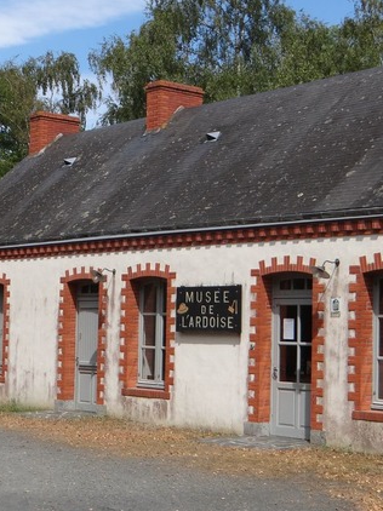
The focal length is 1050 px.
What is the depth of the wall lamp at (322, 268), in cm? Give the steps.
Opposite edges: (312, 274), (339, 259)
Physical size ≈ 43.4 cm
Size in pixels = √((339 - 312)² + (274 - 259)²) = 31 px
Distance from the camera = focal length × physical size / size in pixels = 1050 × 43.4 / 31 = 1470.0 cm
